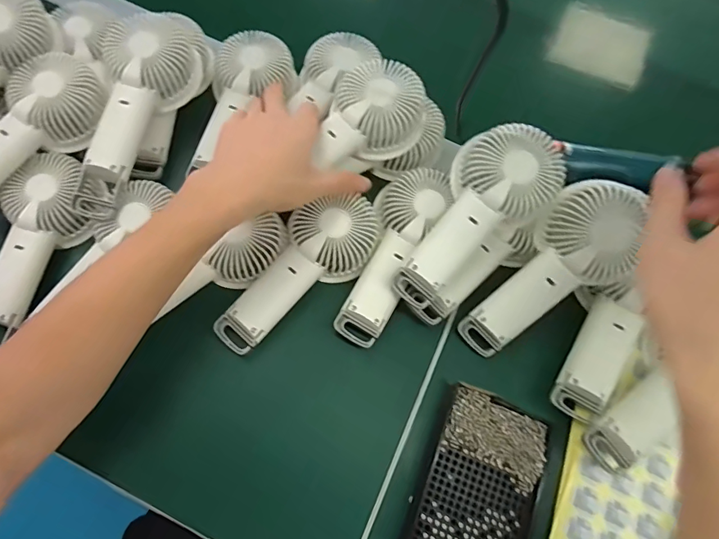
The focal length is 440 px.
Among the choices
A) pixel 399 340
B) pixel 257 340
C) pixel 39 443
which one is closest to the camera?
pixel 39 443

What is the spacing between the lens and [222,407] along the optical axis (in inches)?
15.73

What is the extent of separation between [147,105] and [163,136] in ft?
0.147

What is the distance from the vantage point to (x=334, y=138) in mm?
395

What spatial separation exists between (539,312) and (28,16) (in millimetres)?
535

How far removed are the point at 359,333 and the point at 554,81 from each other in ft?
2.575

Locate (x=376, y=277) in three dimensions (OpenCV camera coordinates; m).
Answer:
(0.013, 0.008, 0.407)

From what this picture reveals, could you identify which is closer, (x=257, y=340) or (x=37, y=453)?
(x=37, y=453)

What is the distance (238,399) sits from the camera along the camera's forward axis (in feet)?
1.327

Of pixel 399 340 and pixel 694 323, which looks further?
pixel 399 340

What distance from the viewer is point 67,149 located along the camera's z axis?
1.257 feet

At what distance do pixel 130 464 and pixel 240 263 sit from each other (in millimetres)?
197

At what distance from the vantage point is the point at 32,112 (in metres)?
0.354

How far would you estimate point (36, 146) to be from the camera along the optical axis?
1.208 ft

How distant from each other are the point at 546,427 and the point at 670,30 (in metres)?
0.798

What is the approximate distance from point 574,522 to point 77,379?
409 millimetres

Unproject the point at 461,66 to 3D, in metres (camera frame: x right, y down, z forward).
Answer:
(0.195, -0.404, 0.922)

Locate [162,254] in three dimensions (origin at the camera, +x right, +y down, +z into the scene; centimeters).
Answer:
(-13.3, -1.0, 28.4)

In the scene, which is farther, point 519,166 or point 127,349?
point 519,166

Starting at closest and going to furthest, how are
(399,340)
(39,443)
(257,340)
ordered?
(39,443), (257,340), (399,340)

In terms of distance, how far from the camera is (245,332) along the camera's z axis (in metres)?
0.374

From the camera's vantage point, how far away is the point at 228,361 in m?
0.404

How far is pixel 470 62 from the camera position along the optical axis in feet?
3.014
